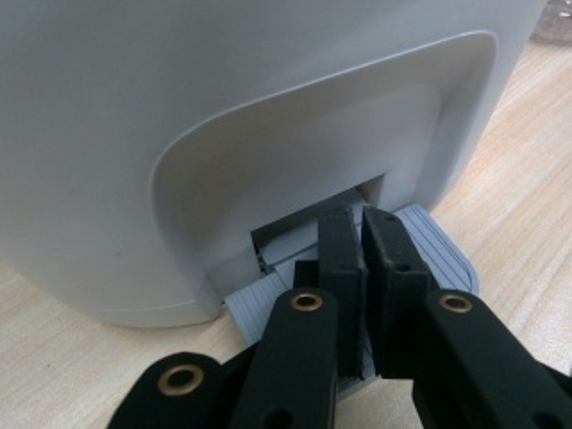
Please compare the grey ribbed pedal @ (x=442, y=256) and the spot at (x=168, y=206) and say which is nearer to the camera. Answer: The spot at (x=168, y=206)
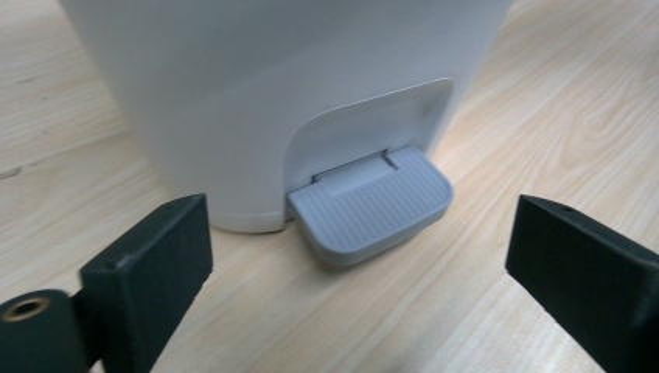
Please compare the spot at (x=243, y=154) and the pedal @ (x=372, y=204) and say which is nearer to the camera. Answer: The spot at (x=243, y=154)
